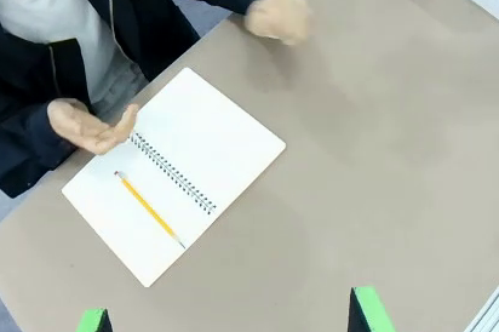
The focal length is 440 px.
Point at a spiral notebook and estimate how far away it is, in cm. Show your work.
Location: (149, 195)
Opposite edges: (103, 240), (237, 105)
Size in pixels = √((237 − 103)² + (240 − 105)²) = 190 px
Actual size ≈ 28.0 cm
Depth = focal length × actual size ÷ size in pixels = 440 × 28.0 ÷ 190 = 64.8 cm
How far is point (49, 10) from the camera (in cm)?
60.9
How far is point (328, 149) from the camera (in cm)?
59.8
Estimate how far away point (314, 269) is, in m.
0.551
